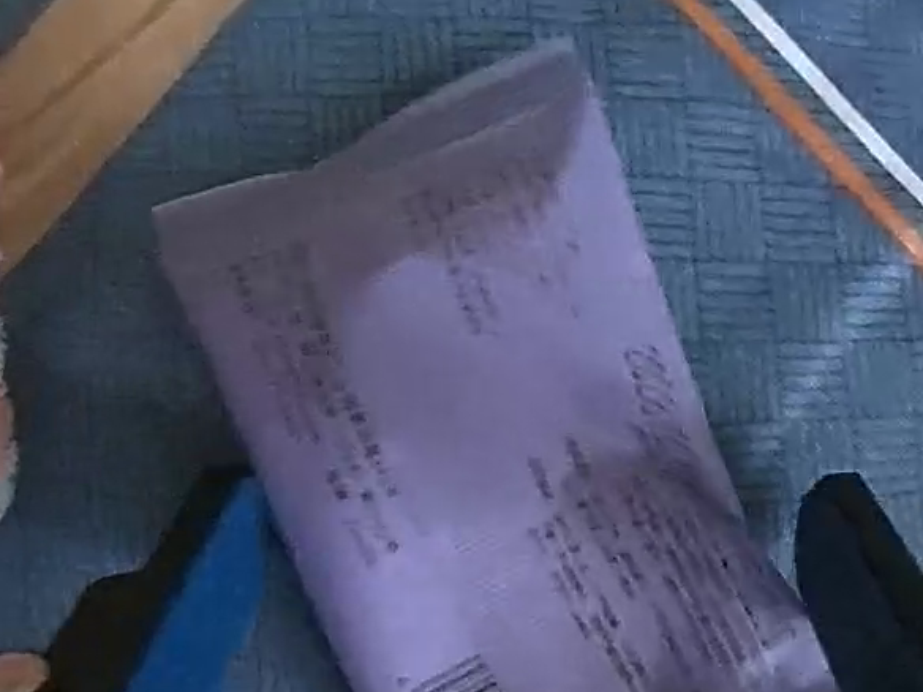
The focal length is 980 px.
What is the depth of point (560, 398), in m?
0.117
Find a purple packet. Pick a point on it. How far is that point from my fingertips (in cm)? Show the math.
Where the fingertips would meet: pixel (528, 495), depth ≈ 12.9 cm
Purple packet: pixel (430, 321), depth ≈ 11.5 cm
Forward = object depth - fingertip depth = 11.5 - 12.9 = -1.4 cm
Right of the fingertips ≈ -1.2 cm
Down from the fingertips ≈ -2.5 cm
Total distance = sqrt(forward^2 + right^2 + down^2) = sqrt((-1.4)^2 + (-1.2)^2 + (-2.5)^2) = 3.1 cm
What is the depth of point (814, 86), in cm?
13.9
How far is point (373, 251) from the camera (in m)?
0.117
